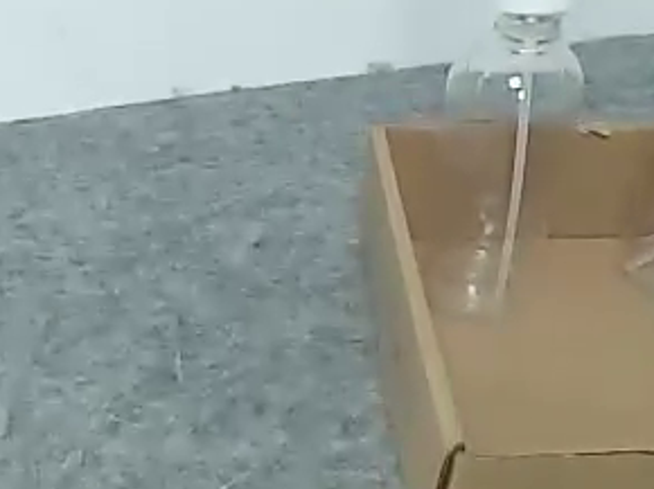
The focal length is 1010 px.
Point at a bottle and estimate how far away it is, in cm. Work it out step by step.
Location: (519, 82)
Endpoints: (452, 70), (577, 106)
Apparent size = √((577 - 452)² + (106 - 70)²) = 130 px
True size ≈ 4.8 cm
Depth = focal length × true size / apparent size = 1010 × 4.8 / 130 = 37.3 cm
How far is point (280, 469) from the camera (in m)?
0.348
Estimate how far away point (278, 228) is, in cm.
44.1
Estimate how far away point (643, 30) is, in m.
0.572
